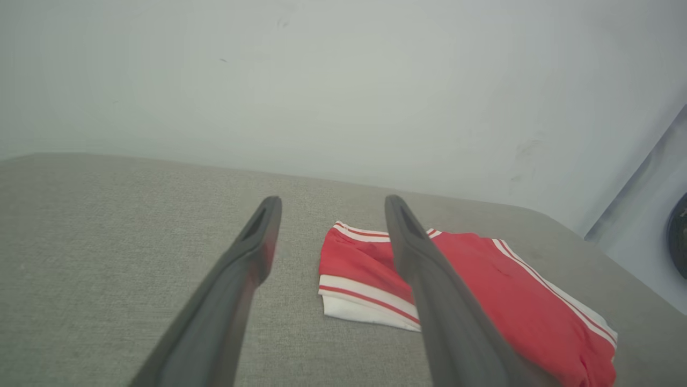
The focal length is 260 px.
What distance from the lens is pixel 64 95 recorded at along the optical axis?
488 mm

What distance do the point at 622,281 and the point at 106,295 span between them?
72.1 centimetres

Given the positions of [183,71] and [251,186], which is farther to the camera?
[183,71]

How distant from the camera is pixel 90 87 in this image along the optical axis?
491 millimetres

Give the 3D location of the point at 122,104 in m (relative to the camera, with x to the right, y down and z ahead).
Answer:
(-0.448, -0.164, 0.517)

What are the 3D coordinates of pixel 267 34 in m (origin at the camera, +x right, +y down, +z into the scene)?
(-0.146, -0.296, 0.508)

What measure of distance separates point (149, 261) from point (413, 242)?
0.864 feet

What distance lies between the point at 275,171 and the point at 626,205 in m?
1.22

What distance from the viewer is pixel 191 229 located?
288 mm

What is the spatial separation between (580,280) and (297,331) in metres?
0.45

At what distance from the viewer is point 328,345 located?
21.4 centimetres

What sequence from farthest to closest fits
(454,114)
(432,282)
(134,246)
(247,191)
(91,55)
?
(454,114) > (91,55) > (247,191) > (134,246) > (432,282)

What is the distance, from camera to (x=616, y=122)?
0.77 metres

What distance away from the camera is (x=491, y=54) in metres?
0.61

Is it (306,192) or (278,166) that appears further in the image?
(278,166)

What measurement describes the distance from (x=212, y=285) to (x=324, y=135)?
57.9cm

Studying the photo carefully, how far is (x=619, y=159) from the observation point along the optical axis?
850mm

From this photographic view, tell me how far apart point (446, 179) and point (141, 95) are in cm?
76.6

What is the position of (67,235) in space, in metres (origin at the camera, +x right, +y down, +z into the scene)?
(-0.268, 0.050, 0.242)

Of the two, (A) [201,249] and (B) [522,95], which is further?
(B) [522,95]

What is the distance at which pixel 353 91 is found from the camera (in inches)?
23.29

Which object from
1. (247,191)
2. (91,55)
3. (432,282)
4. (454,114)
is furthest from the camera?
(454,114)

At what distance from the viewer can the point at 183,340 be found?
0.05 meters
